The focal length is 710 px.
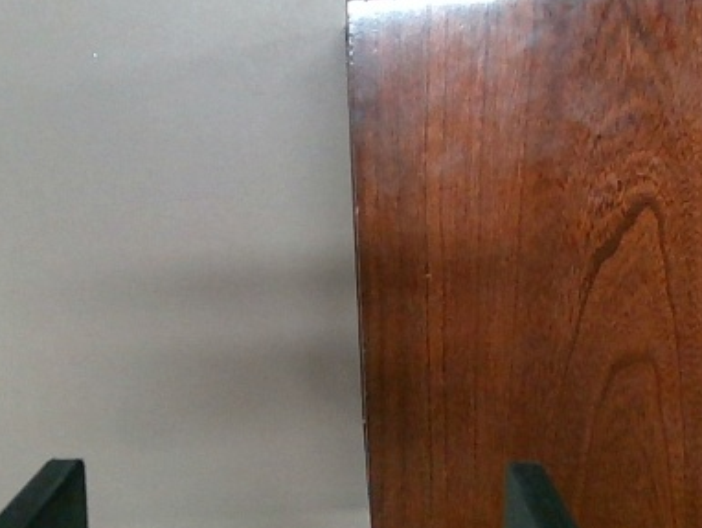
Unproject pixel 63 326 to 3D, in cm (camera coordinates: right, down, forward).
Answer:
(-24.7, 5.3, 61.2)

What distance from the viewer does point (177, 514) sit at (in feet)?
2.148

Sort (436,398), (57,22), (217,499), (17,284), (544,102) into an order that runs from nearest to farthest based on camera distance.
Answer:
(544,102)
(436,398)
(57,22)
(17,284)
(217,499)

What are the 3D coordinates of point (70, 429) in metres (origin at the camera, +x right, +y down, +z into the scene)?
(-0.247, 0.145, 0.633)

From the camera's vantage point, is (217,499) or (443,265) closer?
(443,265)

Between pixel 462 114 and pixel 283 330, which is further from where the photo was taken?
pixel 283 330

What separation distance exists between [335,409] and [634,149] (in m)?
0.359

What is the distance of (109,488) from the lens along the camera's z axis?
64.7 centimetres

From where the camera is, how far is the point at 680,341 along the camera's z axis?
1.325 ft

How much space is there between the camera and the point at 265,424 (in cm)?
63.6

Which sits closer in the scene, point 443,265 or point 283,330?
point 443,265

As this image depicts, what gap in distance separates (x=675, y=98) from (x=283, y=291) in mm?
347

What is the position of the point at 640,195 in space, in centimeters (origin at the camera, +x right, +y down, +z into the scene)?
(15.6, -3.7, 38.3)

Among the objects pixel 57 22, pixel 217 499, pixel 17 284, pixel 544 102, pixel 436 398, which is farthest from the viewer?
pixel 217 499

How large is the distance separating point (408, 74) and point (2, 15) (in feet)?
1.227

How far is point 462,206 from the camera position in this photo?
0.382m

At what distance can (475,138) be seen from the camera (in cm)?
37.3

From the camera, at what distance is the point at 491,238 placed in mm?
386

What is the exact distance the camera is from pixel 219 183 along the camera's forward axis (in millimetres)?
586

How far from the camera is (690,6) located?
14.19 inches

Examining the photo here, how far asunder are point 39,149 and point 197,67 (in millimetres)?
148

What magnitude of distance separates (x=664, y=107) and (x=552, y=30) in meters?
0.073

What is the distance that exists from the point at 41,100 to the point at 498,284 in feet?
1.320
